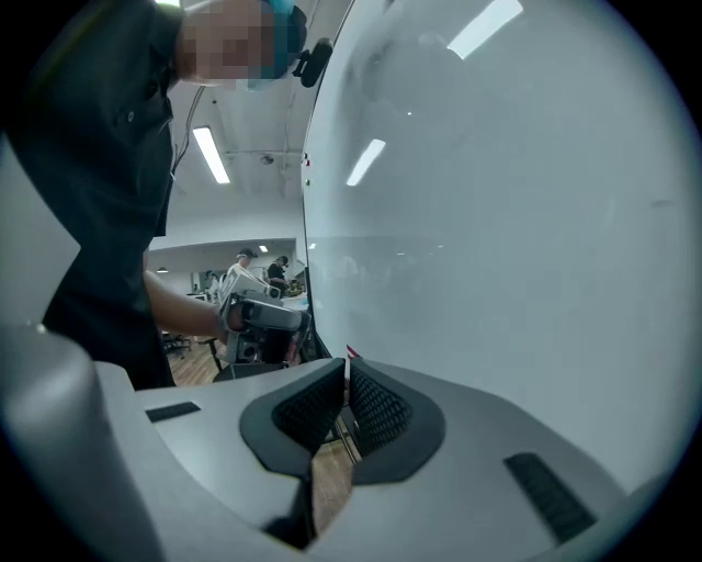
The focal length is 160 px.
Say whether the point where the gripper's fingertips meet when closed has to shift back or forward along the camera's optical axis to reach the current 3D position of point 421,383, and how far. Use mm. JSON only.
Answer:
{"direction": "back", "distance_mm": 34}

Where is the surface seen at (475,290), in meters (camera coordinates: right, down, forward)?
(0.074, 0.006, 0.086)

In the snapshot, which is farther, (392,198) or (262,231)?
(262,231)

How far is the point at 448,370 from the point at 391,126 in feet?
0.76

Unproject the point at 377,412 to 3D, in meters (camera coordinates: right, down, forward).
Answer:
(0.014, 0.073, 0.077)

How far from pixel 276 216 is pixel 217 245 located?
156.4cm

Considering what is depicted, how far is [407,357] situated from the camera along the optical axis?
155 mm

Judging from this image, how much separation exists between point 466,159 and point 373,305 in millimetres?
181

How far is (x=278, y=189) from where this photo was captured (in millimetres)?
3064

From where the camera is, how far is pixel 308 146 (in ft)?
1.95

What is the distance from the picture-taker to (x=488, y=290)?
79 mm

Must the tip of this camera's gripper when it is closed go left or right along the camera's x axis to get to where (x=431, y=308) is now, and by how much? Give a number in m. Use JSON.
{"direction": "right", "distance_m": 0.070}

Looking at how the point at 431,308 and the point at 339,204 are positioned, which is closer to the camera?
the point at 431,308

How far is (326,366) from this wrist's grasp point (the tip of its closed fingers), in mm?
15

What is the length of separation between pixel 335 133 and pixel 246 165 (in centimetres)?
298.3

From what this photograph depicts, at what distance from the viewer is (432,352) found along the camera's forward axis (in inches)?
4.87

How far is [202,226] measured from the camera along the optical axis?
112.99 inches

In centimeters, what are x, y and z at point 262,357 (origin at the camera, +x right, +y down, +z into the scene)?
(-13.8, 12.0, 22.5)

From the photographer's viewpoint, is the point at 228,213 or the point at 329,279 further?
the point at 228,213

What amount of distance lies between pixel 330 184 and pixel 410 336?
1.146ft

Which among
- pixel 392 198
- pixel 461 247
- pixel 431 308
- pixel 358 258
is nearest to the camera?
pixel 461 247

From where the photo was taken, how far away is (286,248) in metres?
3.88

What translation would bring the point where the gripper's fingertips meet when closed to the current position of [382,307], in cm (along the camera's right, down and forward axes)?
(4.3, -1.9, 8.8)

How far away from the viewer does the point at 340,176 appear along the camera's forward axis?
28.2cm

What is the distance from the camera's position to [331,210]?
35.2 centimetres

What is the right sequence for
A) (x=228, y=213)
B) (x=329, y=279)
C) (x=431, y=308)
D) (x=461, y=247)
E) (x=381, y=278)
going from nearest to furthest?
1. (x=461, y=247)
2. (x=431, y=308)
3. (x=381, y=278)
4. (x=329, y=279)
5. (x=228, y=213)

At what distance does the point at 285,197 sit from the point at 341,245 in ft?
12.54
